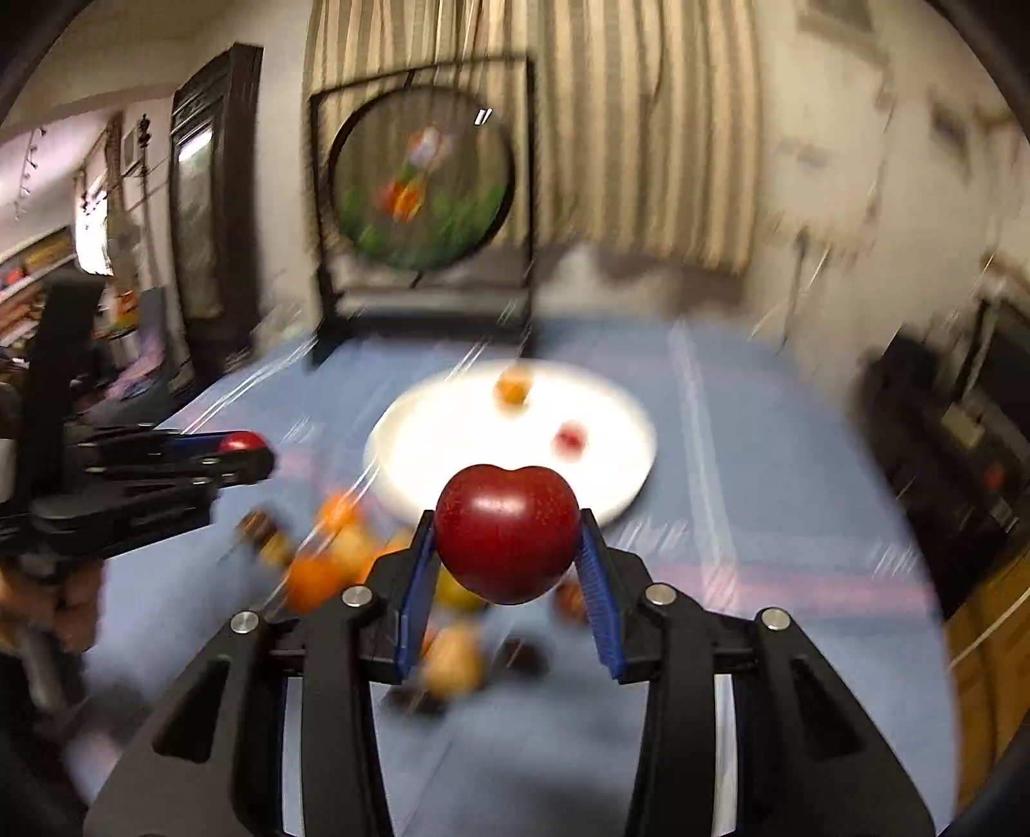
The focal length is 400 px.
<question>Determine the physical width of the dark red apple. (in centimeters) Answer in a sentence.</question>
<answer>I'd say 3.9 centimetres.</answer>
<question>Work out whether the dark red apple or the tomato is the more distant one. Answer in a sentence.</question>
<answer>The tomato is further away.</answer>
